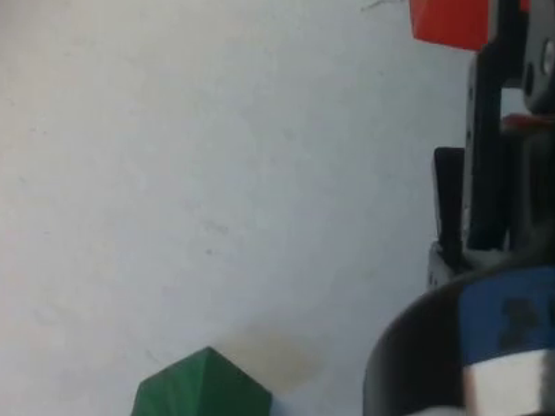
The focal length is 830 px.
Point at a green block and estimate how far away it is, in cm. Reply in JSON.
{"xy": [199, 411], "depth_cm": 39.1}
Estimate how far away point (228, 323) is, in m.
0.409
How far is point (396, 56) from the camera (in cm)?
31.8
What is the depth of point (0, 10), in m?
0.304
